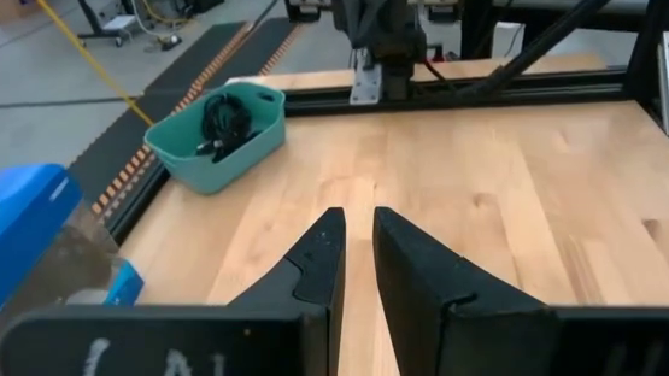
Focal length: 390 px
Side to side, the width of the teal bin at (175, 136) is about 215 mm.
